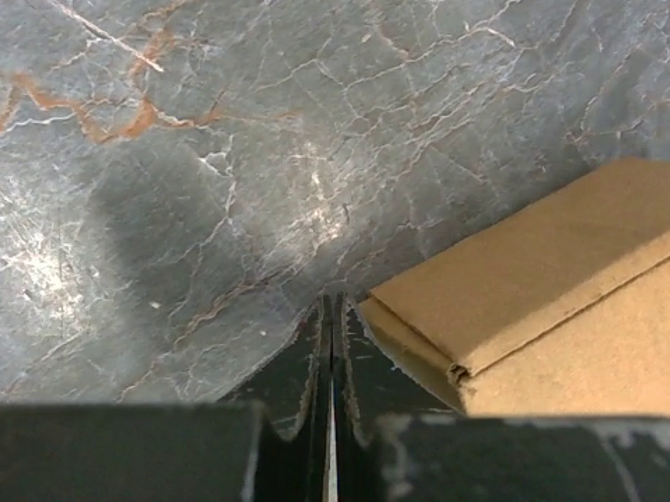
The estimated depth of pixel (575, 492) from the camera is 3.1 centimeters.
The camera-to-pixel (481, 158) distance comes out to 15.9 centimeters.
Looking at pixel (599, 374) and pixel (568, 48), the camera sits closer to pixel (599, 374).
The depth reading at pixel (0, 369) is 13.0 centimeters.
